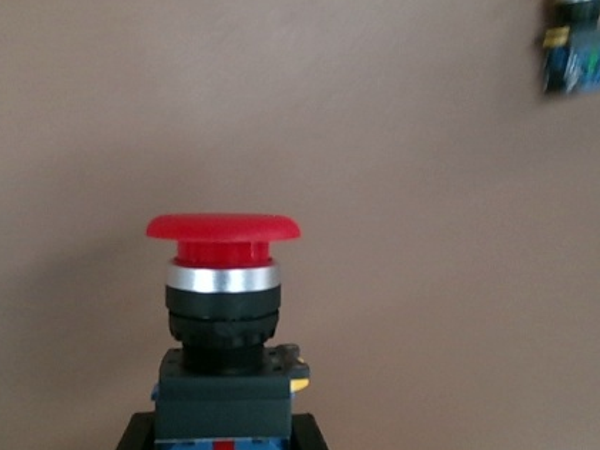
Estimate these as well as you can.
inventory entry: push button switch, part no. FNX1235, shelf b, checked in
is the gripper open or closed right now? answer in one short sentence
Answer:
it seems to be closed on the thing between its black fingers.
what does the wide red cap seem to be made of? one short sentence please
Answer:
it looks like it's made of plastic.
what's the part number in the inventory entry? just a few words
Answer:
part no. FNX1235
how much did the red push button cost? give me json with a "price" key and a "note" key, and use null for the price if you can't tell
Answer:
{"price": null, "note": "can't tell the price from the photo"}
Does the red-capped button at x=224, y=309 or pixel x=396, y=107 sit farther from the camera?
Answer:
pixel x=396, y=107
